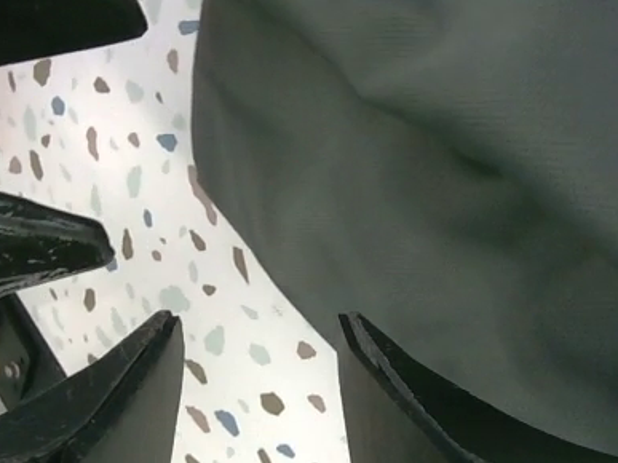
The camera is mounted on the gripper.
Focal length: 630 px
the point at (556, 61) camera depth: 0.144 metres
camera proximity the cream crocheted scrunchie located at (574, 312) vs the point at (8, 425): Not found
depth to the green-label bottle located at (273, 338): No green-label bottle in view
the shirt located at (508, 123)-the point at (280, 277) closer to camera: The shirt located at (508, 123)
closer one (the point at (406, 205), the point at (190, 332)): The point at (406, 205)
